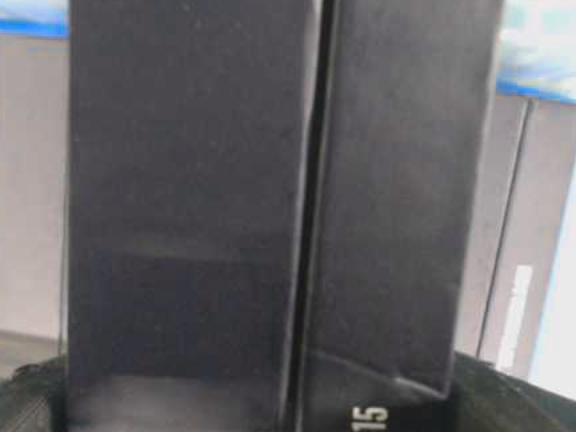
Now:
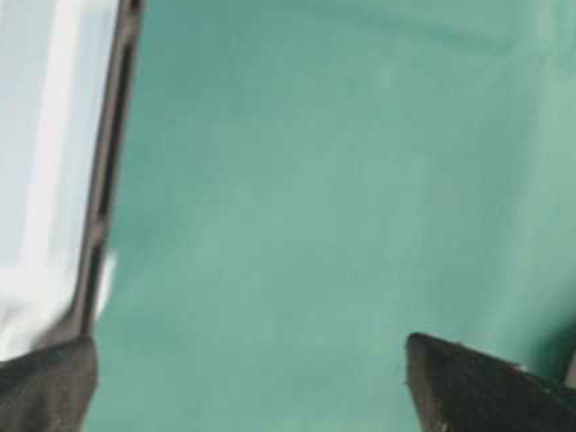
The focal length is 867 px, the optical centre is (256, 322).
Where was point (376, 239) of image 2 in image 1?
out of view
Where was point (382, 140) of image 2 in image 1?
out of view
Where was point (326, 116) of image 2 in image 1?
out of view
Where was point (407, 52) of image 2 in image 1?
out of view
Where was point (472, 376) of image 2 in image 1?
on the gripper
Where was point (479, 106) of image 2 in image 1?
out of view
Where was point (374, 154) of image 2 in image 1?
out of view
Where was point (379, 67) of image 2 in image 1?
out of view
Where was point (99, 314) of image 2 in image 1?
hidden
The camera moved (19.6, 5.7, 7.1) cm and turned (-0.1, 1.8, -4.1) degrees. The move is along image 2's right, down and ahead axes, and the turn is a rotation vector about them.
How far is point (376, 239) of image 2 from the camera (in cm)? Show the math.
Match in image 1: out of view, so can't triangulate
Depth ≈ 37.0 cm
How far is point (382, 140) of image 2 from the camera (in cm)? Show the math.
Match in image 1: out of view, so can't triangulate
Depth ≈ 35.9 cm
